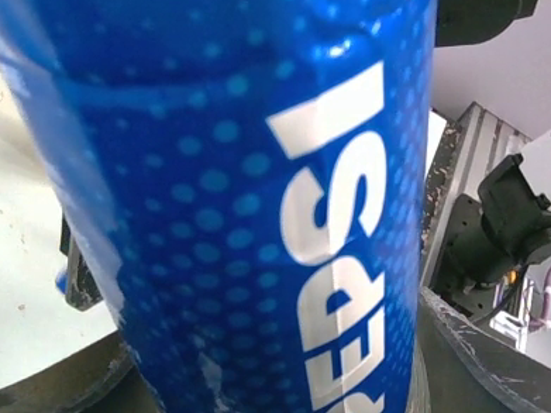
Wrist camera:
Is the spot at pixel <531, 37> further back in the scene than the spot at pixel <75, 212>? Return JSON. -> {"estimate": true}
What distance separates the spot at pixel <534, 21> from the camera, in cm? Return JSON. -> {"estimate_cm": 69.5}
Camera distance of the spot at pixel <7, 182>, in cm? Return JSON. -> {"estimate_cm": 46.2}
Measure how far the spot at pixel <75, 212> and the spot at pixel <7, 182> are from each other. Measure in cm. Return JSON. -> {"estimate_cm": 44.0}
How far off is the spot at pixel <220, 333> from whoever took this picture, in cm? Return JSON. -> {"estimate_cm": 7.0}
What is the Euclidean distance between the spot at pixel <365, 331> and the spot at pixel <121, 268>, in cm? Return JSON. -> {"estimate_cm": 3.5}
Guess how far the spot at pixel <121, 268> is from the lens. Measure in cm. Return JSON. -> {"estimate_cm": 6.8}
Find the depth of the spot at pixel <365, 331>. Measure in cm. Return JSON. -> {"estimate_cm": 7.9}
